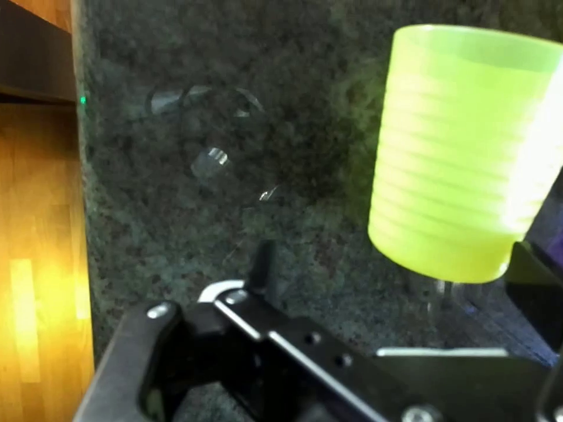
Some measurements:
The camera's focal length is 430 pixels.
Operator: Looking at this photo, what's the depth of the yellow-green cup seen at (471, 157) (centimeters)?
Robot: 13.0 centimeters
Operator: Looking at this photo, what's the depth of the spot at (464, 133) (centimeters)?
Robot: 12.8 centimeters
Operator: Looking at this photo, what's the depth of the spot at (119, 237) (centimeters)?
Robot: 20.5 centimeters
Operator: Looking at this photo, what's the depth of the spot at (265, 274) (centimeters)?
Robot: 13.1 centimeters
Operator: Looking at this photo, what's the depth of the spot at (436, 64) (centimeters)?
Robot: 12.6 centimeters
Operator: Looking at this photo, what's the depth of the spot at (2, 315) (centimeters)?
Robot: 115.9 centimeters
